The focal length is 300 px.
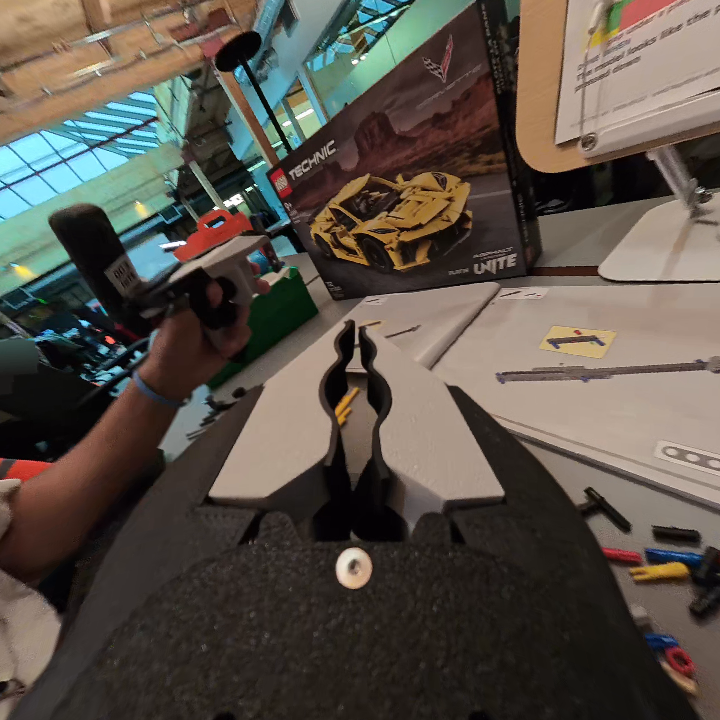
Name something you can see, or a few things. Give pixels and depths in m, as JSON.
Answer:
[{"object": "set box", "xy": [413, 202], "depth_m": 0.403}, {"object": "open instruction booklet", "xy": [565, 374], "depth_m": 0.244}, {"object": "table", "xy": [565, 241], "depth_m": 0.404}]

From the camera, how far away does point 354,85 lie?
4.70 meters

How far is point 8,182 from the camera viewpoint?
4.66 metres

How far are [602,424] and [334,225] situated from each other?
458mm

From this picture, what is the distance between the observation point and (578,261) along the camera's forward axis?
35.6cm

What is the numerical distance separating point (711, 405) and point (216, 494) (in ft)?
0.88

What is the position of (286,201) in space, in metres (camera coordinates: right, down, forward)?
(-0.132, -0.284, 0.541)

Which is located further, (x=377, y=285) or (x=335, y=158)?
(x=377, y=285)

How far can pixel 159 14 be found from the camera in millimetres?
3472

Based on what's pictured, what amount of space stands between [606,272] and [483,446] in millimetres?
344

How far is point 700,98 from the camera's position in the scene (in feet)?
0.61

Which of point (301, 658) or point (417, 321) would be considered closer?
point (301, 658)

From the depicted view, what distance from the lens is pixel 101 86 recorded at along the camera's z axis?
3.75 m

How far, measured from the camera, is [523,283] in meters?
0.38

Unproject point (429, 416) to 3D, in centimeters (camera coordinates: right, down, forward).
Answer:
(1.9, 1.6, 8.5)

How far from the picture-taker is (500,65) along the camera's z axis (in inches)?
11.40

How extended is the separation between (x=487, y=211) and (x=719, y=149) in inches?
97.97

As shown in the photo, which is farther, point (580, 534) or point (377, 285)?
point (377, 285)
